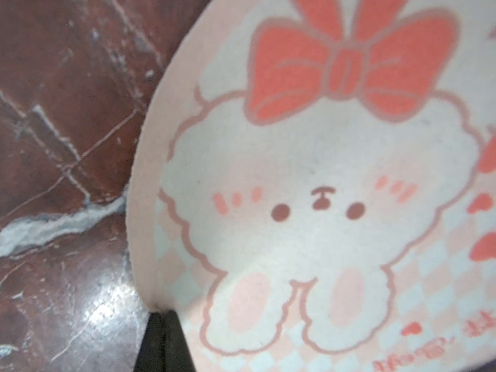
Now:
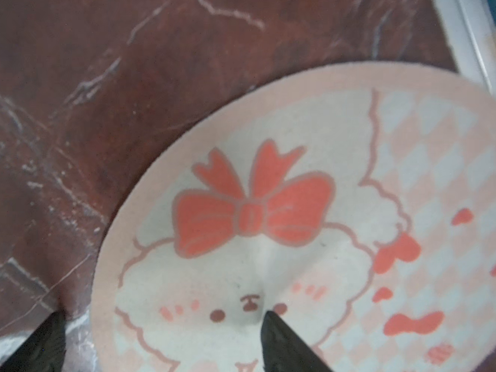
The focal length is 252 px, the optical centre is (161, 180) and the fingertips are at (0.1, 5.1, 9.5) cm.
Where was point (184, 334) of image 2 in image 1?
[238, 235]
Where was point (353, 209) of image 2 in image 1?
[474, 74]
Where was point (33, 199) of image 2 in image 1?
[73, 16]
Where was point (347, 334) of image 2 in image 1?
[427, 253]
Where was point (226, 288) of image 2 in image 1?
[297, 174]
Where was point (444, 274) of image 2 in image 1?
out of view
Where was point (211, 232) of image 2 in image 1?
[292, 88]
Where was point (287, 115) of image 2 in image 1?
out of view
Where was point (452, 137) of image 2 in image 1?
out of view
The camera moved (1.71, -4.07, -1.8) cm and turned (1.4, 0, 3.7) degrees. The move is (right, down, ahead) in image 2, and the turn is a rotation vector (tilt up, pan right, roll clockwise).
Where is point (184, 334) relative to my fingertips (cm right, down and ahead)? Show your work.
Same point in image 1: (238, 235)
Lens distortion: small
Corrected for the turn = (238, 235) rotated by (-1.4, 0, -3.7) degrees = (242, 236)
Disparity in y = 236 − 334 = -98 px
Pixels from centre = 236 − 180 = 56 px
Depth = (focal length × move down − pixels from centre × move ahead) / disparity = (252 × (-4.07) − 56 × (-1.8)) / (-98) = (-1025.64 − (-100.8)) / (-98) = -924.84 / (-98) = 9.4 cm
Right of the camera ≈ 0.9 cm
Down from the camera ≈ 5.4 cm
From the fingertips = (right, down, depth) − fingertips = (0.9, 5.4, 9.4) − (0.1, 5.1, 9.5) = (0.8, 0.3, -0.1) cm
Would the fingertips close on that exact spot? yes
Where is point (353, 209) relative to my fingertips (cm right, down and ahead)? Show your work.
Same point in image 1: (474, 74)
Lens distortion: small
Corrected for the turn = (474, 74) rotated by (-1.4, 0, -3.7) degrees = (463, 62)
Disparity in y = 62 − 209 = -147 px
Pixels from centre = 62 − 180 = -118 px
Depth = (focal length × move down − pixels from centre × move ahead) / disparity = (252 × (-4.07) − (-118) × (-1.8)) / (-147) = (-1025.64 − 212.4) / (-147) = -1238.04 / (-147) = 8.4 cm
Right of the camera = (x − centre x) × depth / focal length = (353 − 161) × 8.4 / 252 = 6.4 cm
Down from the camera = (y − centre y) × depth / focal length = (209 − 180) × 8.4 / 252 = 1.0 cm
From the fingertips = (right, down, depth) − fingertips = (6.4, 1.0, 8.4) − (0.1, 5.1, 9.5) = (6.3, -4.1, -1.1) cm
Would the fingertips close on that exact spot? no
